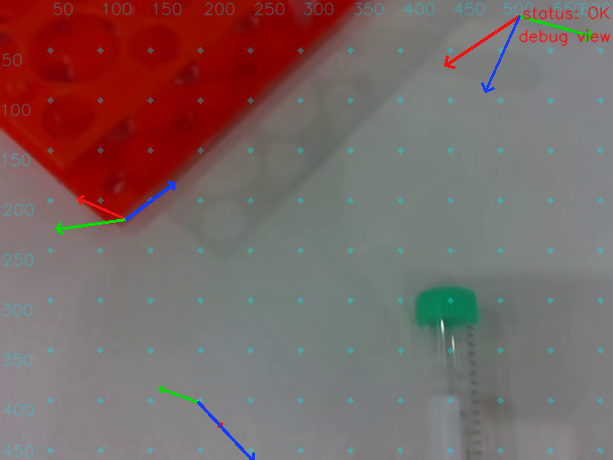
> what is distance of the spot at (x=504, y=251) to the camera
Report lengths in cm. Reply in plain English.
20.6 cm.
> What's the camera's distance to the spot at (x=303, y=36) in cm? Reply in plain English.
The camera is 21.5 cm from the spot at (x=303, y=36).
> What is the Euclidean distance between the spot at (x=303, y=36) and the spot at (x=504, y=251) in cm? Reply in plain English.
roughly 10.7 cm
